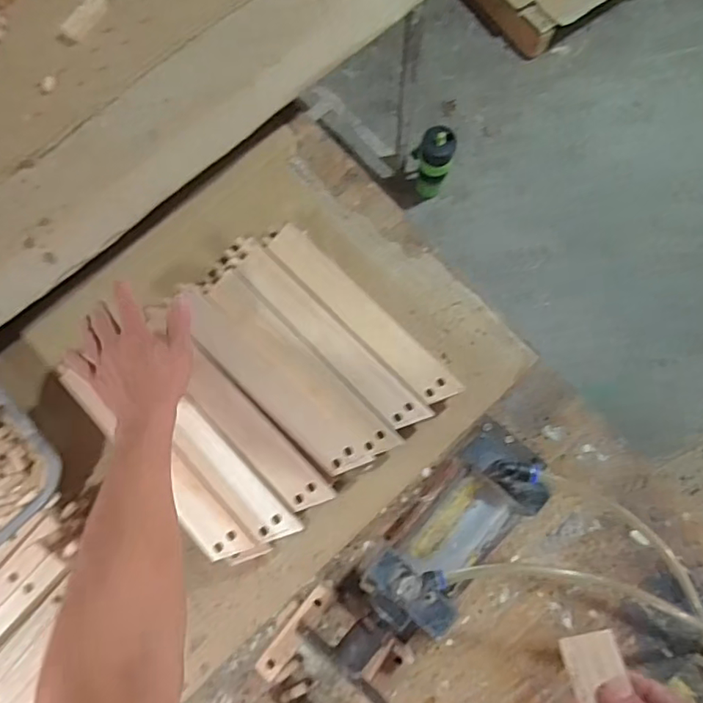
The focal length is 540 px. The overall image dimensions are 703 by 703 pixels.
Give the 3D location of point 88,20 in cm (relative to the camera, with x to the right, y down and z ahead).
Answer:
(-32.2, -40.5, 66.5)

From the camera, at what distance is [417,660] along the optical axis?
596mm

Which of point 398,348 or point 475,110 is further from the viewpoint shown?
point 475,110

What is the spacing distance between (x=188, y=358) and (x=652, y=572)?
0.559 metres

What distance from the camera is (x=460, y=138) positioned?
1447 millimetres

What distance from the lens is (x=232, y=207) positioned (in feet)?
2.328

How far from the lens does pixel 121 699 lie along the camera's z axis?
30.5 centimetres

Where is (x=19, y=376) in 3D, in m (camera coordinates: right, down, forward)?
(-0.401, 0.031, 0.656)

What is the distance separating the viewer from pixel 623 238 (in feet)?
4.685

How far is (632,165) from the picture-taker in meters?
1.392

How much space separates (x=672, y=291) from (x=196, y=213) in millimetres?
1231

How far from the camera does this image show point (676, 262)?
1.386 meters

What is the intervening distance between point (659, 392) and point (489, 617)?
31.81 inches

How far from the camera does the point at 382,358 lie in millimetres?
624

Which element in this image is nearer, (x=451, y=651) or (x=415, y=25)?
(x=451, y=651)

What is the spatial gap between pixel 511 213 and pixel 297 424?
1.014 m

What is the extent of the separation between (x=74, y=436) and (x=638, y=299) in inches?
53.02

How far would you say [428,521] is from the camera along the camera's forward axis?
21.46 inches

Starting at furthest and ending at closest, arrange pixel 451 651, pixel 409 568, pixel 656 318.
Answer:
pixel 656 318, pixel 451 651, pixel 409 568

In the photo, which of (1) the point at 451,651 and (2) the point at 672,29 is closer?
(1) the point at 451,651

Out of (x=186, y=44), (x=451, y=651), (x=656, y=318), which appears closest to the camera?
(x=451, y=651)

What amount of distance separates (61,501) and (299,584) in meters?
0.279

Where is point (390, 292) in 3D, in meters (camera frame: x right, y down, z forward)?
(0.050, -0.075, 0.693)
